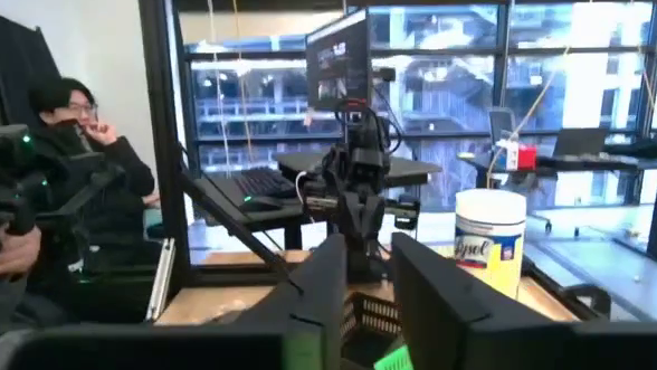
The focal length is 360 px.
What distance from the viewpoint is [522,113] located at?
3530mm

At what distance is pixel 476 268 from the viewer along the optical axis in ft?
1.85

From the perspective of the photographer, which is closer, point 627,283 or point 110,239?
point 110,239

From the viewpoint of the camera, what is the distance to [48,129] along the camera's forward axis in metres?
1.45

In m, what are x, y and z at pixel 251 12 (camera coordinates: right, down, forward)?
(-0.692, -1.560, 3.292)

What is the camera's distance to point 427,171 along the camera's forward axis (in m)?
1.23

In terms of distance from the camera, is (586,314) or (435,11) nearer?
(586,314)

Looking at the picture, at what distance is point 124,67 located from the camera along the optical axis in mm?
2599

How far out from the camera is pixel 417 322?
81mm

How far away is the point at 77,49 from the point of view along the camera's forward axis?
2560 millimetres

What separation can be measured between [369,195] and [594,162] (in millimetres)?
2345

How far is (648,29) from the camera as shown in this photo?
10.995 feet

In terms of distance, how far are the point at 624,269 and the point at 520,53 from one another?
211.3 cm

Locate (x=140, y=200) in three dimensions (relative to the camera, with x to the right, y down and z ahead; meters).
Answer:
(-0.849, 0.071, 1.654)

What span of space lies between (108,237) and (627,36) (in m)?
4.51

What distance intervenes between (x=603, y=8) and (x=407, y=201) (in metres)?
4.09

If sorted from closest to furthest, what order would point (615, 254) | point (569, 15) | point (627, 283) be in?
point (627, 283) < point (615, 254) < point (569, 15)

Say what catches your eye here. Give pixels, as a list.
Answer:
- person (74,183)
